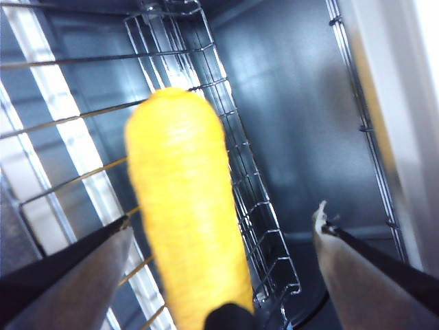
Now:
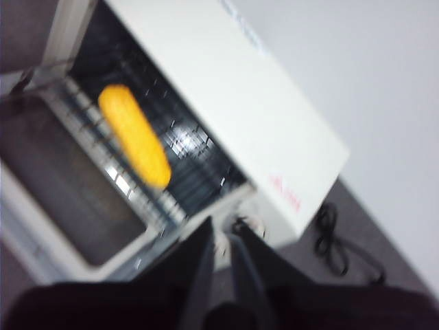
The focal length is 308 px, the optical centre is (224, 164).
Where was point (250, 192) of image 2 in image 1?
out of view
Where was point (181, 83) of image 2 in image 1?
out of view
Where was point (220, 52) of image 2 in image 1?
out of view
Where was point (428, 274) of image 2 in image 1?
out of view
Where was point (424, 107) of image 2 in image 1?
out of view
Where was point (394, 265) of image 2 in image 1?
out of view
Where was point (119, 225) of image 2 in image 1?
out of view
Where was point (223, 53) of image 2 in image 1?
out of view
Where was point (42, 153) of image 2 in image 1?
out of view
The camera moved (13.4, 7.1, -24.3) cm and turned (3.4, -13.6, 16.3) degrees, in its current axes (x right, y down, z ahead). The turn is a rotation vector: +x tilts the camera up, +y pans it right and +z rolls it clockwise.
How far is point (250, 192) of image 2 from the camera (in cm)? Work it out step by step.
Match in image 1: out of view, so can't triangulate
Depth by eye ~ 32.1 cm
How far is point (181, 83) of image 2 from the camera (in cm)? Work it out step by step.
Match in image 1: out of view, so can't triangulate
Depth by eye ~ 30.5 cm
